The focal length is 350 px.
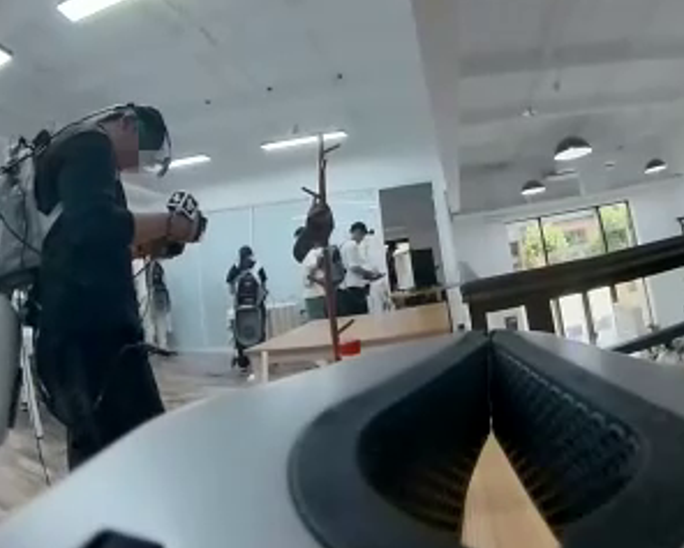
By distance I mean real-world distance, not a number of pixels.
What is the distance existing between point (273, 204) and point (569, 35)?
544.5 cm

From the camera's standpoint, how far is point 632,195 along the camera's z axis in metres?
5.53

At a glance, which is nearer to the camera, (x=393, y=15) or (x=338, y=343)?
(x=338, y=343)

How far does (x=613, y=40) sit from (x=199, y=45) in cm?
535.2

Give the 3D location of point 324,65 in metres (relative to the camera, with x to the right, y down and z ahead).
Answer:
(-0.384, -2.590, 4.137)

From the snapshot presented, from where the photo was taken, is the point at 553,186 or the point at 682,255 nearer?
the point at 682,255

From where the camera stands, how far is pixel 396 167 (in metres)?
5.77

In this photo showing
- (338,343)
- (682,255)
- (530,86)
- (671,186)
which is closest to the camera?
(682,255)

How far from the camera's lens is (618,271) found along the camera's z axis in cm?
67.4

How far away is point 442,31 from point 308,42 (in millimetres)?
2861

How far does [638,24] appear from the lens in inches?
98.55

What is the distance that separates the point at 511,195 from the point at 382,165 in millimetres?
2903

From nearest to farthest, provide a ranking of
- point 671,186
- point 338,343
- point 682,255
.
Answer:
point 682,255 → point 338,343 → point 671,186

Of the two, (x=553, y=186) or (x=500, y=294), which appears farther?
(x=553, y=186)

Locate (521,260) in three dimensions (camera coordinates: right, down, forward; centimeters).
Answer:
(347.3, -14.1, 642.2)

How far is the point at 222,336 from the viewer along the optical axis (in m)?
6.63

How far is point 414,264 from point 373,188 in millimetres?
2300

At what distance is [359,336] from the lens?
1821mm

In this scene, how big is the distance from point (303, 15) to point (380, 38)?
0.94m

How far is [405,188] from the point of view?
5.73 meters

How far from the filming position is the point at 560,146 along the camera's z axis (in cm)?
361.4

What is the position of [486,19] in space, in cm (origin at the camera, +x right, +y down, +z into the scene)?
(141.6, -280.1, 296.2)

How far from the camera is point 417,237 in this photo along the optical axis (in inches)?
224.15
